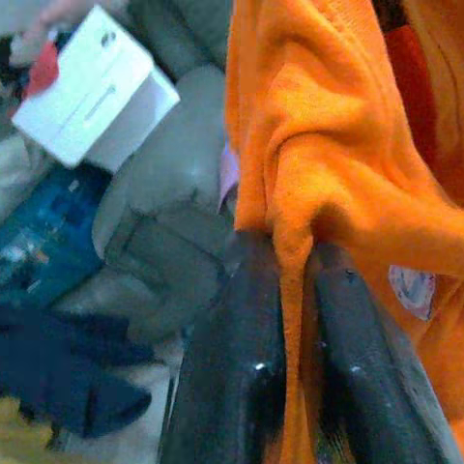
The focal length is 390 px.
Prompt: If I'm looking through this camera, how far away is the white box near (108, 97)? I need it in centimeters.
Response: 93.6 cm or so.

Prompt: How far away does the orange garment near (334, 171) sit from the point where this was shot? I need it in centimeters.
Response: It's roughly 8.8 cm from the lens.

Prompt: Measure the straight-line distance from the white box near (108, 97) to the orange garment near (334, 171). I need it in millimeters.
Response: The distance is about 980 mm.

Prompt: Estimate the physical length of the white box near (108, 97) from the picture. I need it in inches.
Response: Roughly 13.5 in at its longest.

